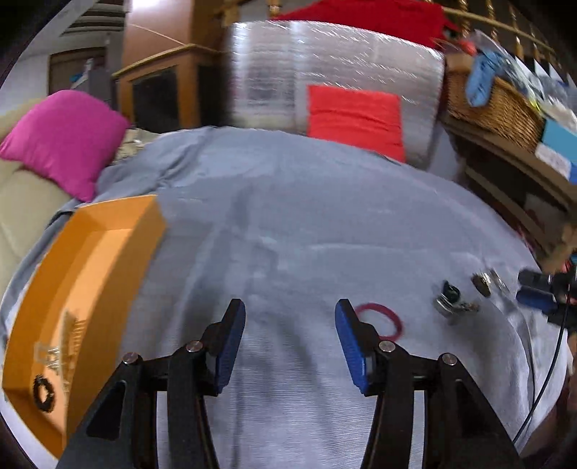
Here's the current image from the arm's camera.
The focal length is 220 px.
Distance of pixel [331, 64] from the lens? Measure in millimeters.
688 mm
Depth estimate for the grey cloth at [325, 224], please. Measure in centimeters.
35.2 cm
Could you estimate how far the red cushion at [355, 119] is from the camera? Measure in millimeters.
723 mm
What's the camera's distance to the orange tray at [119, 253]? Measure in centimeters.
18.9 cm
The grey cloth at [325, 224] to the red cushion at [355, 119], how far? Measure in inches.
24.3 in
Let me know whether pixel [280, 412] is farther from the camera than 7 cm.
Yes
